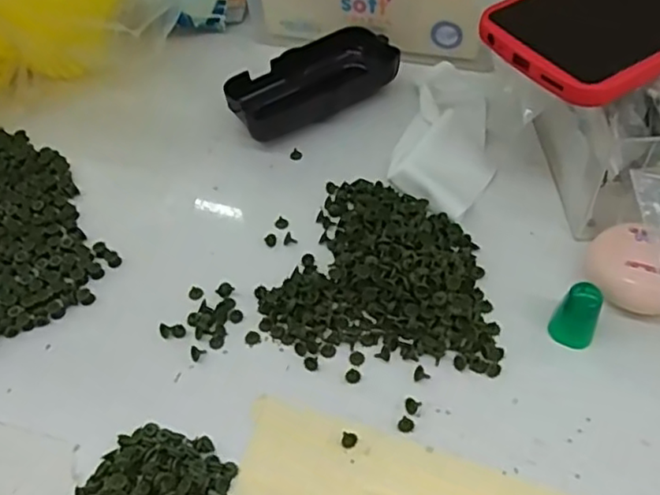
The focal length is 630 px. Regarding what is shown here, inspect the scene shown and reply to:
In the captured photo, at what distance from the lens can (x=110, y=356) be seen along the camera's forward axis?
30.0 centimetres

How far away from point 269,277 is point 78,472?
125mm

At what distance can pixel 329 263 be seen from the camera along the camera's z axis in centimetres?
32.1

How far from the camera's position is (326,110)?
0.395m

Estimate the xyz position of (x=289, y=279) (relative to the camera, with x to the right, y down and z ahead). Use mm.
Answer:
(-20, 16, 317)

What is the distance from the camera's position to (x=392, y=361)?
29.2cm

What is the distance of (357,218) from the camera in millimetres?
333

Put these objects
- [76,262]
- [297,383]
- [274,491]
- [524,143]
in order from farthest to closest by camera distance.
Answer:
[524,143]
[76,262]
[297,383]
[274,491]

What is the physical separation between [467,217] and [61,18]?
25.9 centimetres

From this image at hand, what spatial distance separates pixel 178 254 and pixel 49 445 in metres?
0.114

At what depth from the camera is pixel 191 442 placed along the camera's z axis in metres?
0.269

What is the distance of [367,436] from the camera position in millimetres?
271

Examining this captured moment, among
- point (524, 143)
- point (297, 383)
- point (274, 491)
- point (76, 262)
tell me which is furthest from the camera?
point (524, 143)

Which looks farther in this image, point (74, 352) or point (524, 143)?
point (524, 143)

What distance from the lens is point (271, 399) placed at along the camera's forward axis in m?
0.284

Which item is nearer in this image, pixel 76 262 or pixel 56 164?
pixel 76 262

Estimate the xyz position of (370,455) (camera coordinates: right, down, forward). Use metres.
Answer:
(0.017, 0.088, 0.266)

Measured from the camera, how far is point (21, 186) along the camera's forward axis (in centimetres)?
37.0

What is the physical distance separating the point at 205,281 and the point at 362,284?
83 millimetres

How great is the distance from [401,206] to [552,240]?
0.082 m

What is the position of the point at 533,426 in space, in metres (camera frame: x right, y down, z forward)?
(0.088, 0.077, 0.270)

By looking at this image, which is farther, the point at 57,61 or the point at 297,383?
the point at 57,61

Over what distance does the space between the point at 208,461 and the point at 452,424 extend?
0.345 ft
